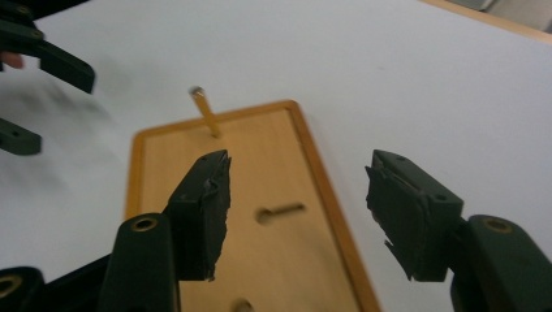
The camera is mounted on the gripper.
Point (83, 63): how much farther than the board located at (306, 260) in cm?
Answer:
4.9 centimetres
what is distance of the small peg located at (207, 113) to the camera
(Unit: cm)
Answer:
19.9 centimetres
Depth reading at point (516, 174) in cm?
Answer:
18.5 centimetres
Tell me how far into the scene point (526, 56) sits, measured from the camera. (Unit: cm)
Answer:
25.6 centimetres
